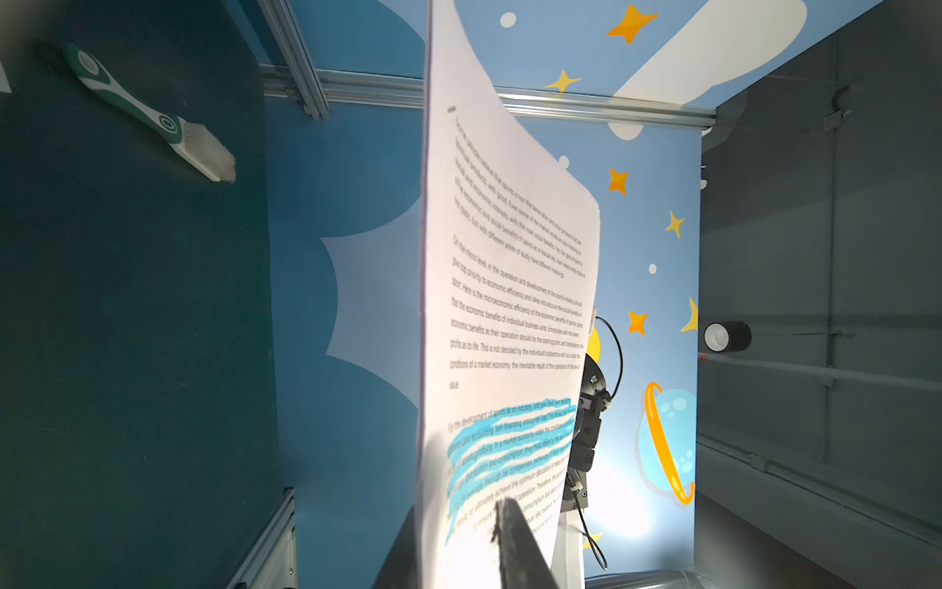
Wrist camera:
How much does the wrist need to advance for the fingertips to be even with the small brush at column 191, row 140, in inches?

12.1 in

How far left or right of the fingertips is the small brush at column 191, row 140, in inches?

left 10.7 in

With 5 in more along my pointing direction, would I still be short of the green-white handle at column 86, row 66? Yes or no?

yes

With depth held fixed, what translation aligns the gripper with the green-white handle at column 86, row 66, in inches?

left 10.5 in; up 5.3 in

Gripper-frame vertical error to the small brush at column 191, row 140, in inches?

up 3.6 in

